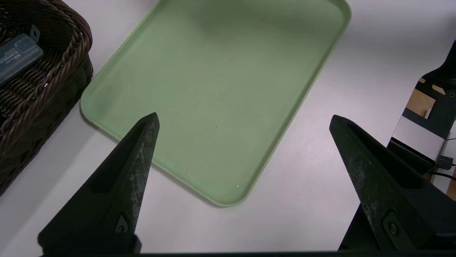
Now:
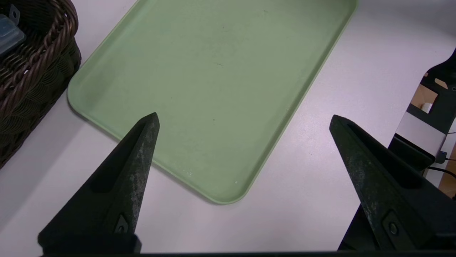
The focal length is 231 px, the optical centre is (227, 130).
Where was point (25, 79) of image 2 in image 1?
[45, 91]
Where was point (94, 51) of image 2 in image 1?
[105, 64]
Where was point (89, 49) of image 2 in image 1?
[99, 62]
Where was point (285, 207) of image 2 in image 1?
[285, 210]
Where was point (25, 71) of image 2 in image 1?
[45, 84]
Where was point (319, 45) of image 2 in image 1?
[315, 55]
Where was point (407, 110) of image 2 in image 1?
[404, 115]
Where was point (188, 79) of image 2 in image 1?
[192, 89]
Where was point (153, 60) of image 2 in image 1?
[159, 72]
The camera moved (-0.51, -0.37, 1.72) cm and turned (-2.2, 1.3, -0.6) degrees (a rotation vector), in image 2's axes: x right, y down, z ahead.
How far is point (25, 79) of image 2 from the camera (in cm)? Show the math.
Same point in image 1: (45, 91)
Lens distortion: small
Corrected for the turn = (45, 91) rotated by (2.2, -1.3, 0.6) degrees = (35, 79)
Parallax in x = 35 - 25 = 10 px
Pixels from centre = 35 - 227 = -192 px
Depth = (focal length × move right - pixels from centre × move ahead) / parallax = (231 × (-0.51) - (-192) × 1.72) / 10 = (-117.81 - (-330.24)) / 10 = 212.43 / 10 = 21.2 cm
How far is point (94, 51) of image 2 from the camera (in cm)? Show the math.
Same point in image 1: (105, 64)
Lens distortion: small
Corrected for the turn = (105, 64) rotated by (2.2, -1.3, 0.6) degrees = (97, 52)
Parallax in x = 97 - 94 = 3 px, too small to triangulate
Estimated depth ≈ 30.6 cm
